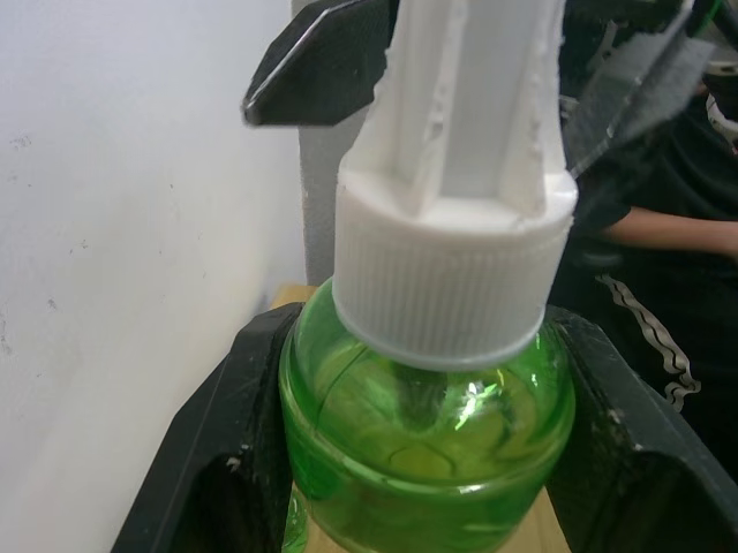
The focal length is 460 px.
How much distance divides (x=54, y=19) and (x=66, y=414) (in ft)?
0.643

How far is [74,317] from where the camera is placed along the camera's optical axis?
23.6cm

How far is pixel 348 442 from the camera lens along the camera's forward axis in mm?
60

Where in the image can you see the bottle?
(427, 442)

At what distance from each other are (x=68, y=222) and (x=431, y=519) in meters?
0.240

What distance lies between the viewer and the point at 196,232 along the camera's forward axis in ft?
1.183

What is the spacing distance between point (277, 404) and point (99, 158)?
24.2 centimetres

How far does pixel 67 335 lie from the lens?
232 millimetres

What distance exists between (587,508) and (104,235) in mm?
270

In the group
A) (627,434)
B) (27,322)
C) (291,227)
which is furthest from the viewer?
(291,227)

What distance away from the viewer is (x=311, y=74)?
3.63 inches

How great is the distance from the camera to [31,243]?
0.682ft

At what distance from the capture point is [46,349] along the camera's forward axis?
21.9cm

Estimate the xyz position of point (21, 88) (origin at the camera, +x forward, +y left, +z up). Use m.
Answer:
(0.199, 0.154, 0.083)

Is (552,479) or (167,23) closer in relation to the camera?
(552,479)

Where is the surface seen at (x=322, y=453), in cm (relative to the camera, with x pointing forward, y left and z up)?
(6.2, 0.6, -2.4)

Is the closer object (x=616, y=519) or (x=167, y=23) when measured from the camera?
(x=616, y=519)

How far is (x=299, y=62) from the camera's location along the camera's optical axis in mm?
88
